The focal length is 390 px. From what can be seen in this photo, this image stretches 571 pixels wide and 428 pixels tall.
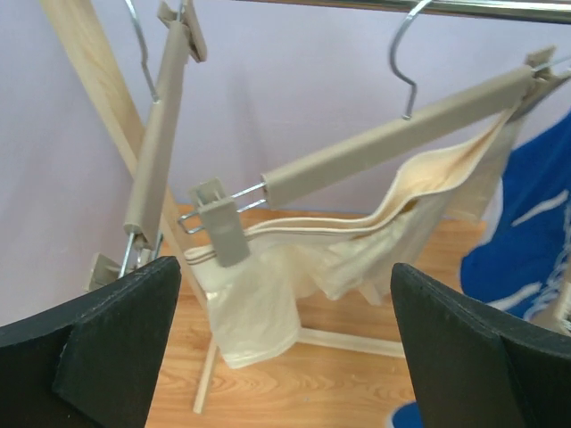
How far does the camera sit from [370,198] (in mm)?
727

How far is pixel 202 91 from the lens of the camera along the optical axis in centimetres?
55.3

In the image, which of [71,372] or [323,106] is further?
[323,106]

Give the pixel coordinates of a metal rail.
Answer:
[520,11]

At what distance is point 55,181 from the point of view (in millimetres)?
465

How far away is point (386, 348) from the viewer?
0.620 meters

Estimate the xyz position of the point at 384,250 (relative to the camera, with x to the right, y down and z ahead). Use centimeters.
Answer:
(7.6, 2.8, 29.6)

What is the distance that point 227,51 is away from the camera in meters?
0.498

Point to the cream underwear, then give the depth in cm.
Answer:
[271,294], 32.0 cm

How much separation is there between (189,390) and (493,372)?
601 millimetres

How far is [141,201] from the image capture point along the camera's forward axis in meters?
0.194

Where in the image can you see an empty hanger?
(155, 143)

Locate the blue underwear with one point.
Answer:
(539, 233)

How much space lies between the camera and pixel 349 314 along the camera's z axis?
2.156ft

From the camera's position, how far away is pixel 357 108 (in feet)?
1.820

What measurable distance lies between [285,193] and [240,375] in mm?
461

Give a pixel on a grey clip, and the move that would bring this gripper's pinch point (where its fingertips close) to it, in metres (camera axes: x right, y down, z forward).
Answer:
(226, 230), offset (-0.035, -0.010, 0.089)

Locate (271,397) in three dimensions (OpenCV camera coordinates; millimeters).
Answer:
(-21, 281, 585)

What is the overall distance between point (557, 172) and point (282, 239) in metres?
0.230

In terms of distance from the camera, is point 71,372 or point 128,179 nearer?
point 71,372

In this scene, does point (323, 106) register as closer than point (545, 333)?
No

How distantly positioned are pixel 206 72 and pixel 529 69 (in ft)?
1.327
